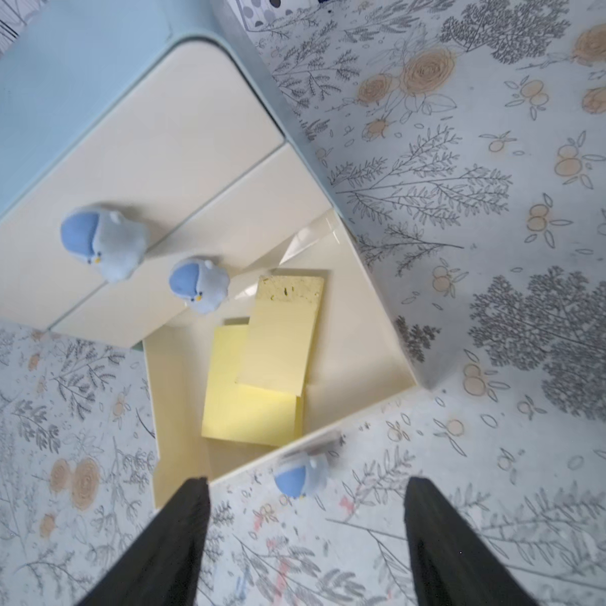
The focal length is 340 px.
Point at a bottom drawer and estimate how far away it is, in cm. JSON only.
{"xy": [359, 369], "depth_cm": 22.3}
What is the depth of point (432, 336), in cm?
20.8
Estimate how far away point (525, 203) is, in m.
0.20
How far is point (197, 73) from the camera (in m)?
0.12
